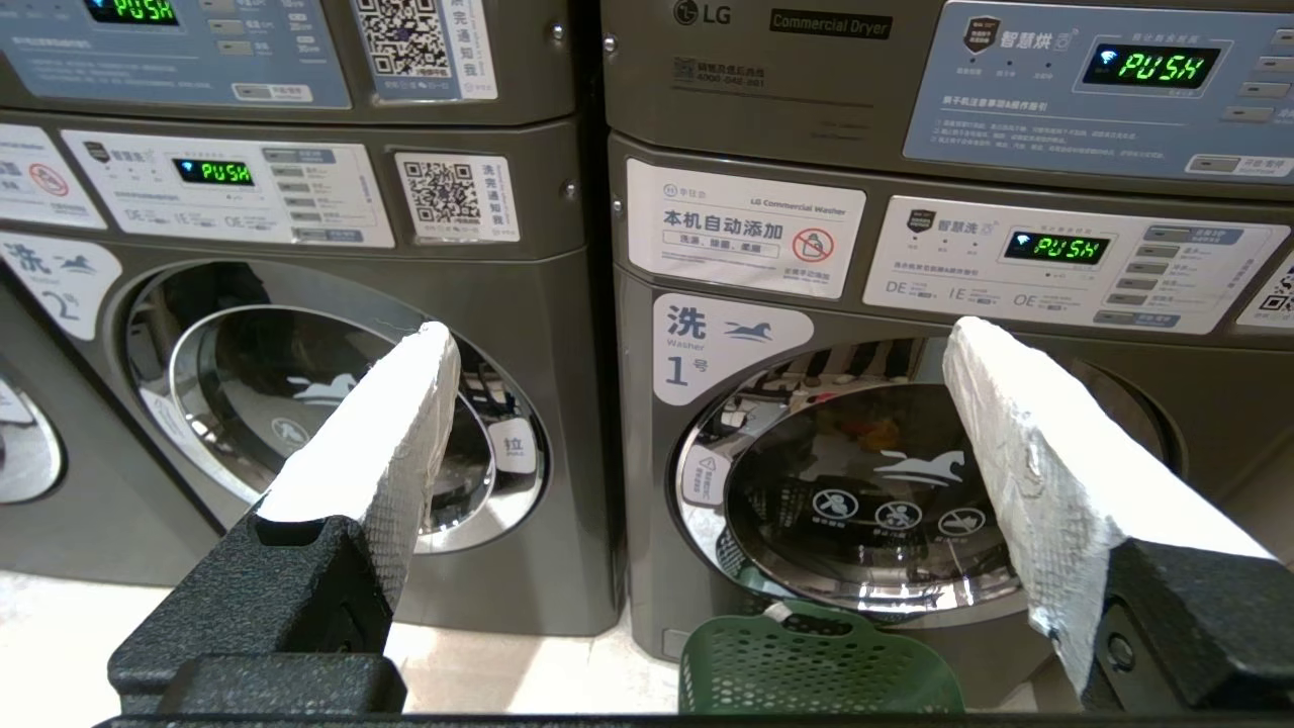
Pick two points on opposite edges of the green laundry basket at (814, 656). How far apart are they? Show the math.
True size: about 35.6 cm
Edges: (682, 658), (938, 656)
Size in the image = sqrt((938 - 682)^2 + (658 - 656)^2) = 256 px
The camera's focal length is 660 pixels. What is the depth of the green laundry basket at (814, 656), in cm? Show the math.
Distance = focal length * true size / size in the image = 660 * 35.6 / 256 = 91.8 cm
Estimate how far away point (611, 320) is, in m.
0.75
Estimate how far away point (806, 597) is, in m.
0.89
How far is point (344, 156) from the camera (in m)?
0.57
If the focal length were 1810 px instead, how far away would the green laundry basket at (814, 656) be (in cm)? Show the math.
Distance = focal length * true size / size in the image = 1810 * 35.6 / 256 = 251.7 cm
